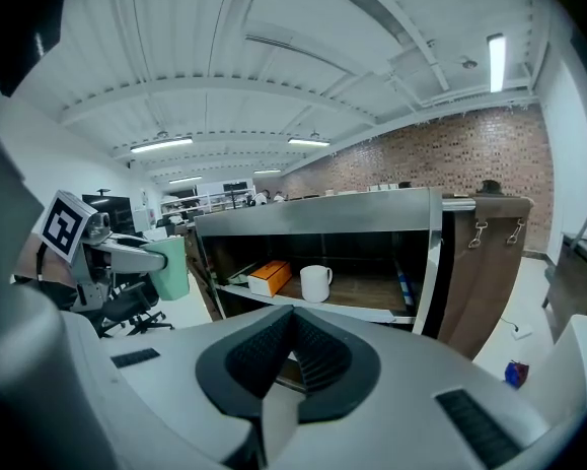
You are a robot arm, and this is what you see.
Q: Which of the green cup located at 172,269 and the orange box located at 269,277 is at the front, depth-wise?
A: the green cup
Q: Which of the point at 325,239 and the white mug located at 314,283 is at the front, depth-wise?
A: the white mug located at 314,283
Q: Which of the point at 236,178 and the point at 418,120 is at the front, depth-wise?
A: the point at 418,120
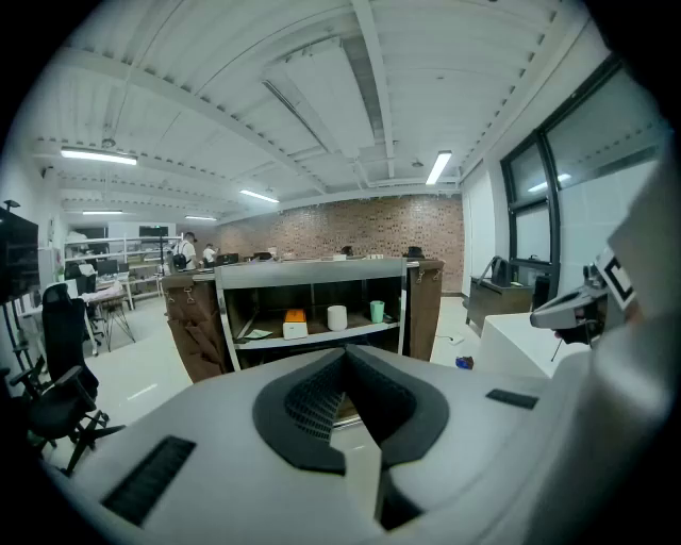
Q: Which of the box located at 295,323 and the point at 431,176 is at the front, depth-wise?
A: the box located at 295,323
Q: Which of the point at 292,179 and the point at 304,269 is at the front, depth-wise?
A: the point at 304,269
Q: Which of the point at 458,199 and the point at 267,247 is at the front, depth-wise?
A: the point at 458,199
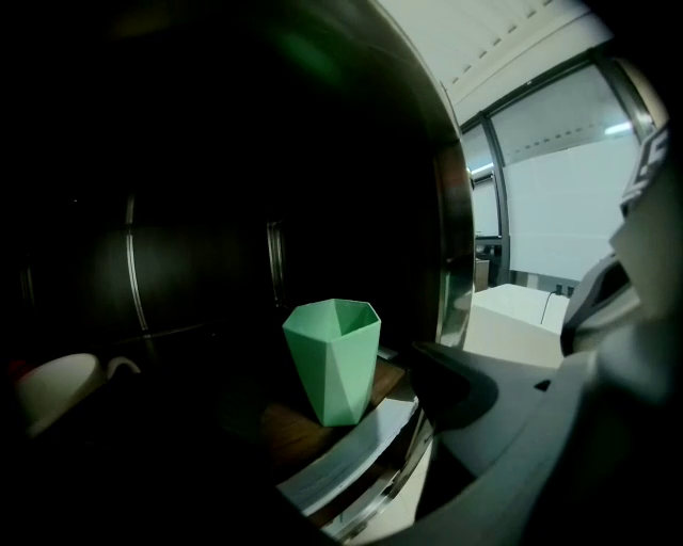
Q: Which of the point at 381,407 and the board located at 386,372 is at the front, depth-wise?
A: the point at 381,407
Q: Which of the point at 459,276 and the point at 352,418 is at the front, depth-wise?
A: the point at 352,418
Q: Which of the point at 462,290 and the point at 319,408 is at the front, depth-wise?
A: the point at 319,408
